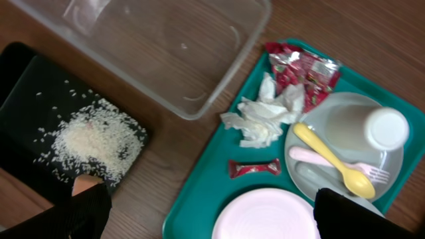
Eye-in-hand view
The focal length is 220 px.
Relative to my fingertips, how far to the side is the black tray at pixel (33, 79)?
31.3 cm to the left
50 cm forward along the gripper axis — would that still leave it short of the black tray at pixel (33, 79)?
no
